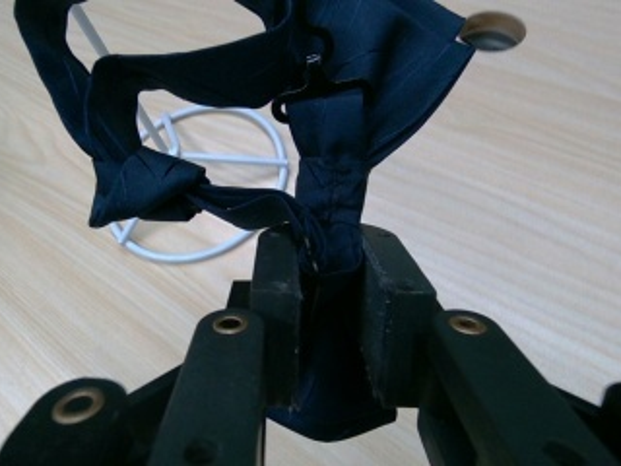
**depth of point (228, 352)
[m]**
0.063 meters

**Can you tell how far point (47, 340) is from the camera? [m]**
0.257 meters

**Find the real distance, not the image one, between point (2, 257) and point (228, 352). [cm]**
31.3 centimeters

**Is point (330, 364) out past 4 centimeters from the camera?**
Yes

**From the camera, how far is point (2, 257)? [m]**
0.293 meters

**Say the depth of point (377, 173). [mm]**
286 millimeters

